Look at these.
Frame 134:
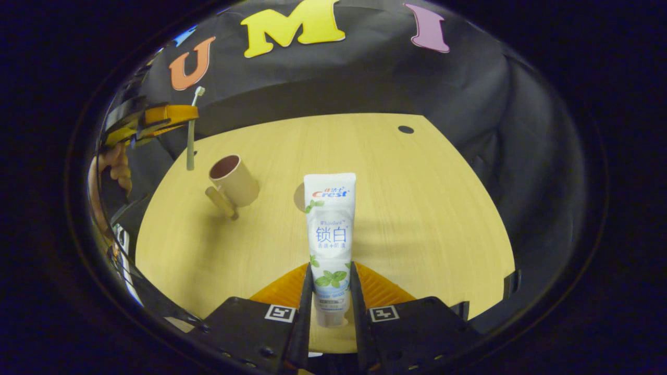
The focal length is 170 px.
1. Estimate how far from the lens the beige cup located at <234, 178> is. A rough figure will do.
11 inches
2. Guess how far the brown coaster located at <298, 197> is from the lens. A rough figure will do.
13 inches
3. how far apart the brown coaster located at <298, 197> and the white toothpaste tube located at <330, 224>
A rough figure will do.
9 inches
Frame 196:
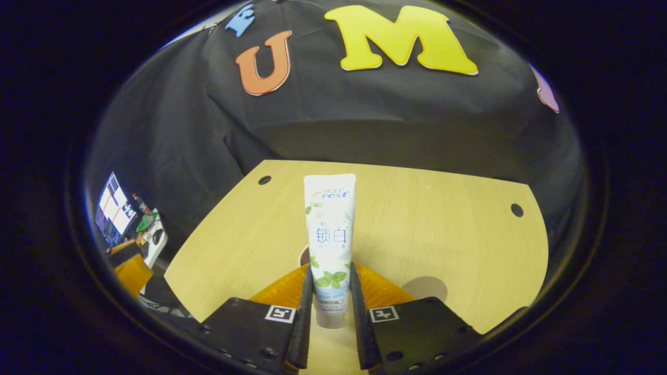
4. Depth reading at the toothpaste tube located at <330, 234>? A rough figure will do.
4 inches
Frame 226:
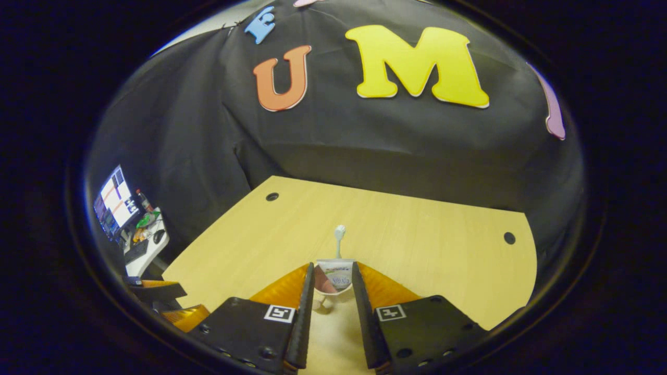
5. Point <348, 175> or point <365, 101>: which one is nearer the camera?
Point <365, 101>
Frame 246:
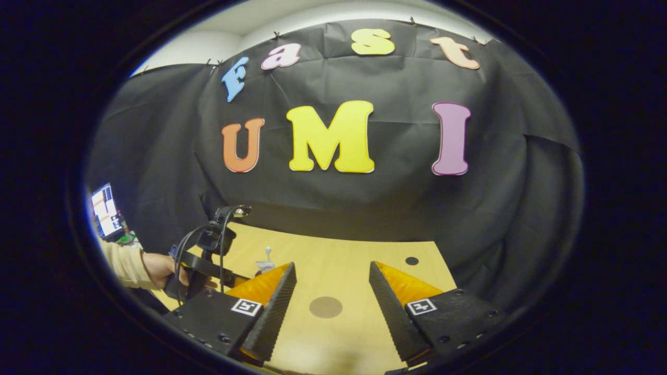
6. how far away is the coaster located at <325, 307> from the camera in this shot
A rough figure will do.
15 inches
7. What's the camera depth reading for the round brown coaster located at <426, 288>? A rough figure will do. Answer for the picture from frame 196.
8 inches
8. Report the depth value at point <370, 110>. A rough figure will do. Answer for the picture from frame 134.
23 inches
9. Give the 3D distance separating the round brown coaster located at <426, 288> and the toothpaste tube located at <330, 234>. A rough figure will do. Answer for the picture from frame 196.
10 inches
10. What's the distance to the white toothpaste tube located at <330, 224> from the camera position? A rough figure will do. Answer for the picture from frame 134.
4 inches
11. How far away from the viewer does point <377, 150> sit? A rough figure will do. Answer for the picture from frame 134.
16 inches
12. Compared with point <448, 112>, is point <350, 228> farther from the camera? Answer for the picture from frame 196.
No
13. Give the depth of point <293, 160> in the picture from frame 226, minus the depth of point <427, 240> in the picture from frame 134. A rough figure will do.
16 inches
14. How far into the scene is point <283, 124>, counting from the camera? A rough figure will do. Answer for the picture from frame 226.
23 inches
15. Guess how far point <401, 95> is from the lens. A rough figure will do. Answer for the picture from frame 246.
20 inches
